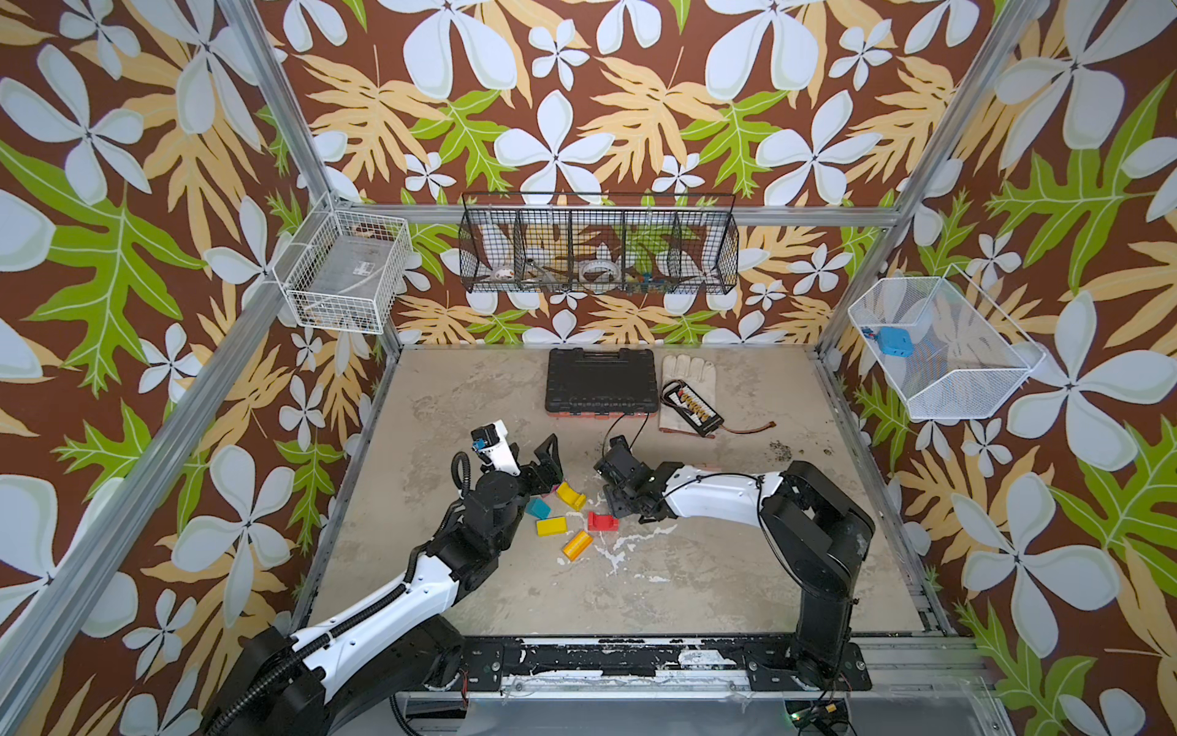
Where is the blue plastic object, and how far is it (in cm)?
(893, 341), 87.5 cm
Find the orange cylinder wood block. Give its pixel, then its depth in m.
(575, 548), 0.876 m
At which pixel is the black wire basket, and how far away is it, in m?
(537, 243), 0.994 m
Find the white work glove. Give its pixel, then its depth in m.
(700, 376), 1.149 m
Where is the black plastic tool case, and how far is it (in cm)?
(623, 381), 110.3 cm
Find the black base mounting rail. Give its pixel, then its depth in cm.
(481, 665), 75.0 cm
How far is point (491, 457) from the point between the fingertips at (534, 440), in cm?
12.3
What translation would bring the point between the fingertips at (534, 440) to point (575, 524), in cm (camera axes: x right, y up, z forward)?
6.9, -18.2, 11.4
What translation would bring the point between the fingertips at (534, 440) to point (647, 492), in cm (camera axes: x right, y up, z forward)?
18.4, -6.6, -11.6
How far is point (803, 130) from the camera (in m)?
0.834
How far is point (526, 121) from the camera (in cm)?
81.9
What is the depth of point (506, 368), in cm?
119.0
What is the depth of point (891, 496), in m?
1.006
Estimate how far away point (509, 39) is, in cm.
72.3
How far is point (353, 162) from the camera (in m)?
0.881
